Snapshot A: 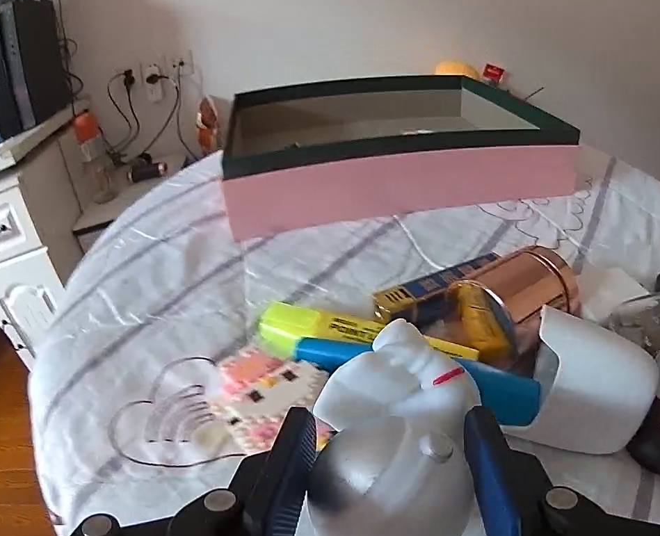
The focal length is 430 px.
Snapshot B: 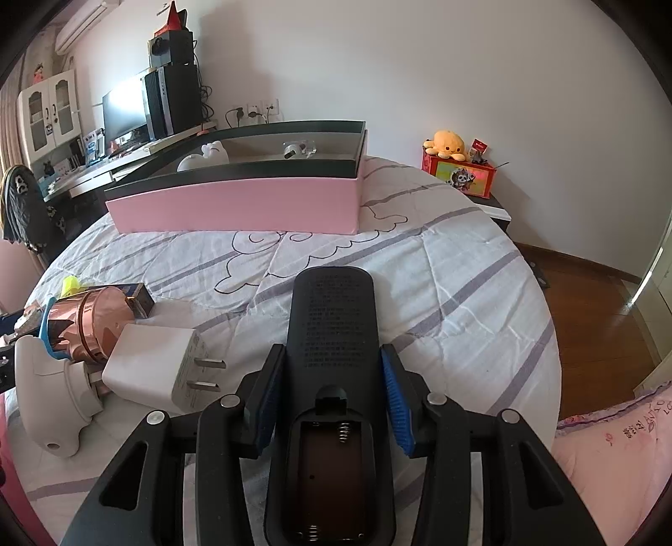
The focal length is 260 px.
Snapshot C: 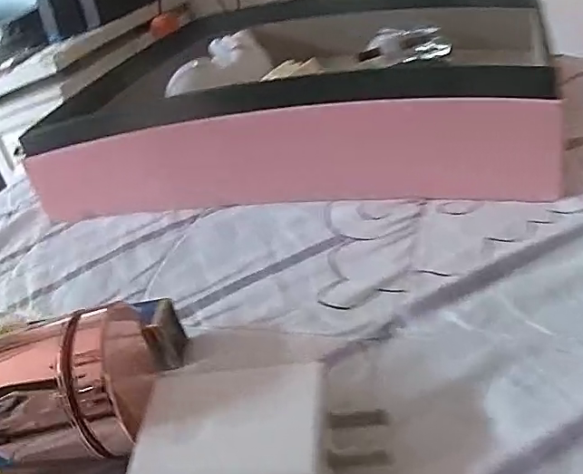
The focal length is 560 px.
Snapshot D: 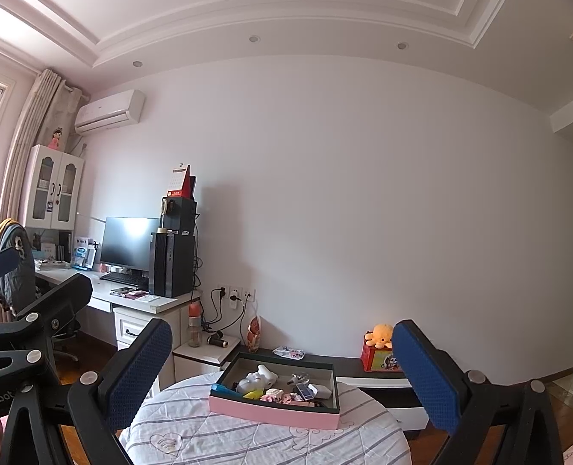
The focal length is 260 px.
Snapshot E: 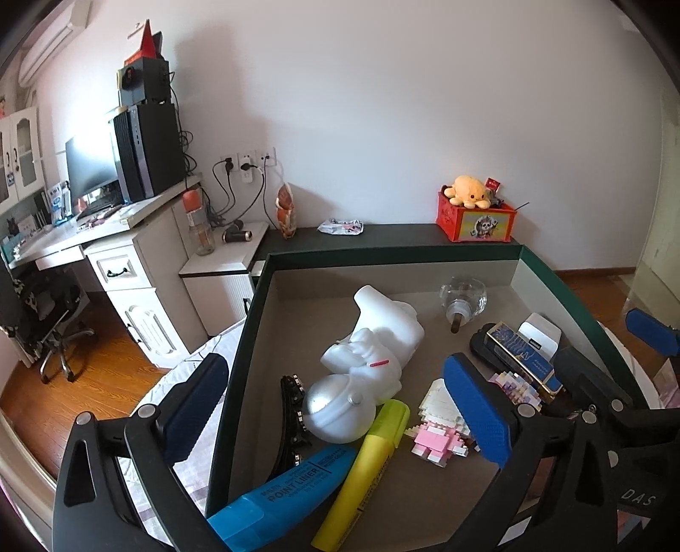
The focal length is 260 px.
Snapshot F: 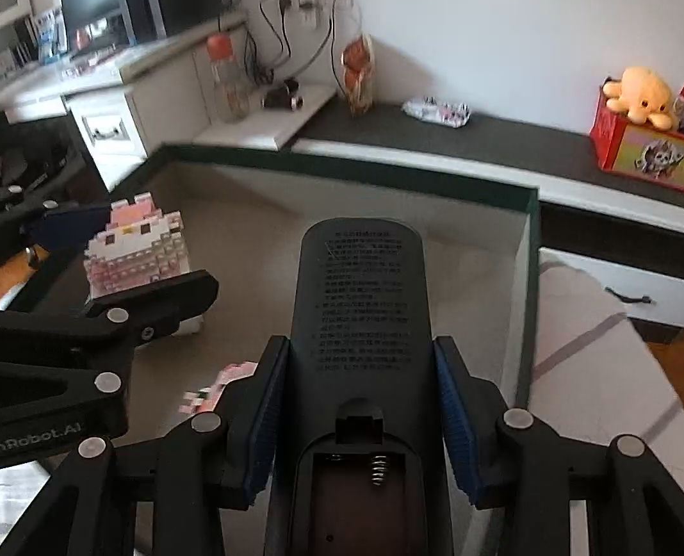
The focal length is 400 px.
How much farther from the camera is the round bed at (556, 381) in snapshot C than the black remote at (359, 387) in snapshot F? 3.9 cm
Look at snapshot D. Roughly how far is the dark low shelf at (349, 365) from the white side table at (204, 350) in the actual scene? around 86.2 cm
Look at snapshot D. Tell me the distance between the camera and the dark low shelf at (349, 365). around 140.1 cm
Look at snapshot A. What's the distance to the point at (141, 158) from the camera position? around 126.5 cm
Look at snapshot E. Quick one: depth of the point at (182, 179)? around 92.4 cm
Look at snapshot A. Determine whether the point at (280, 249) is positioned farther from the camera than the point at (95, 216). no
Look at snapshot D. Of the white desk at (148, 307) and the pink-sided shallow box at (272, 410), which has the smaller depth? the pink-sided shallow box
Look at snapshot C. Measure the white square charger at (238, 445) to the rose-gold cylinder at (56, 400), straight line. around 5.2 cm
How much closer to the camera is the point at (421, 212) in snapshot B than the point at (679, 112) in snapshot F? 46.6 cm
